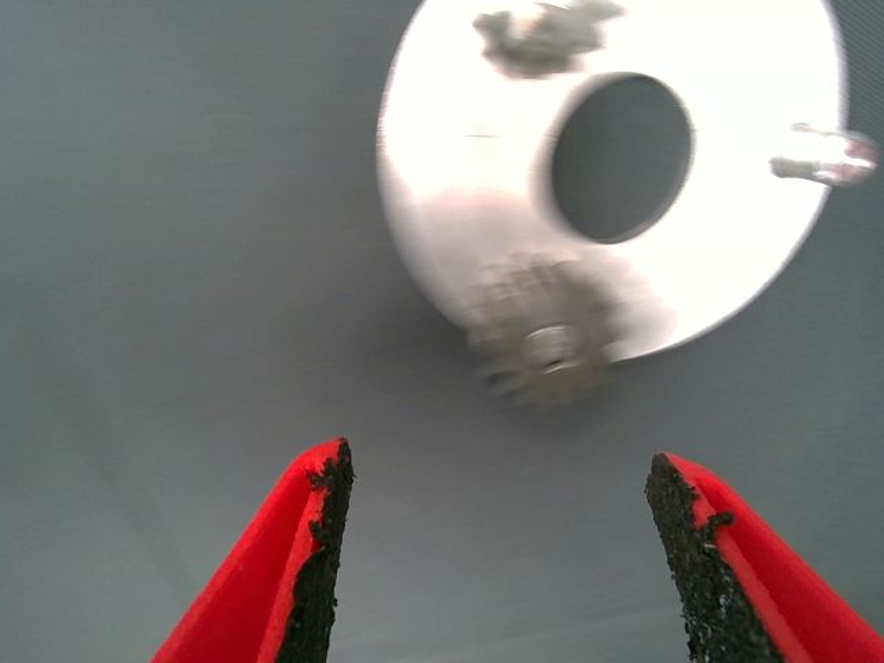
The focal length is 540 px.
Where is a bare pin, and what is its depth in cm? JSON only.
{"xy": [829, 152], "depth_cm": 16.4}
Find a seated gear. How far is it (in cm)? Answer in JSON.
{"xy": [544, 339], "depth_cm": 18.7}
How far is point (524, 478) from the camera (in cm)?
22.0
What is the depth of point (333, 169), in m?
0.166
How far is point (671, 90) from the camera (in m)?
0.161
